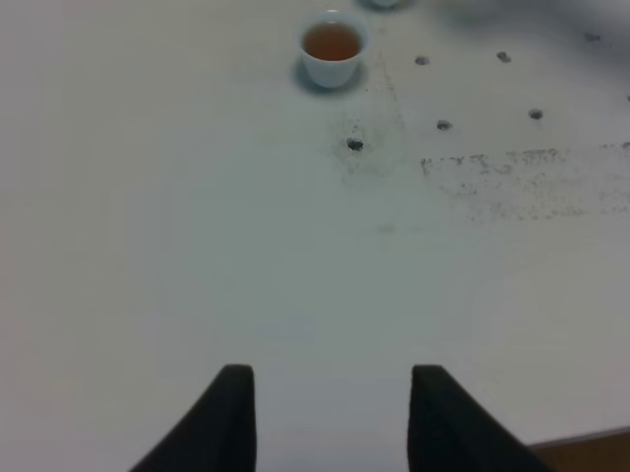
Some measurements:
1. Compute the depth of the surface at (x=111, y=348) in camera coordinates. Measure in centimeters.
Roughly 33.6 centimeters
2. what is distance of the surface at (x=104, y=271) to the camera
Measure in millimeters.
Roughly 363 millimeters
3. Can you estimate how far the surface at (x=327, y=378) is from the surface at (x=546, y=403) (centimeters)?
Roughly 11.7 centimeters
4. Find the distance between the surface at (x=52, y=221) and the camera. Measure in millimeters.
Roughly 383 millimeters
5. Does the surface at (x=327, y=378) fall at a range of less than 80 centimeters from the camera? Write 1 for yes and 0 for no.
1
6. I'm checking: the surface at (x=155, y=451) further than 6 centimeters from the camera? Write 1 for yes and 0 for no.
1
